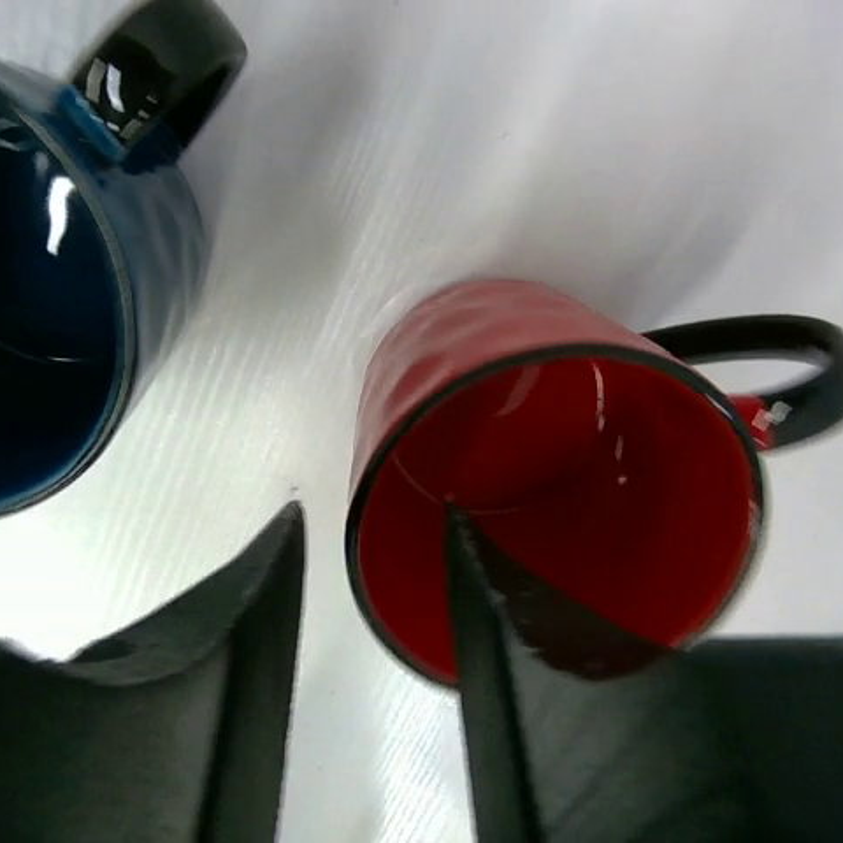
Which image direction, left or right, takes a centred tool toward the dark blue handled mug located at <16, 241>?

Left

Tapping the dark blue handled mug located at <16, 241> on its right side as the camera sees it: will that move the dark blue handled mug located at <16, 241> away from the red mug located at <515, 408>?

Yes

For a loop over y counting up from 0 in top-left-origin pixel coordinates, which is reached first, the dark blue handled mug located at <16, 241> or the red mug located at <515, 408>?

The dark blue handled mug

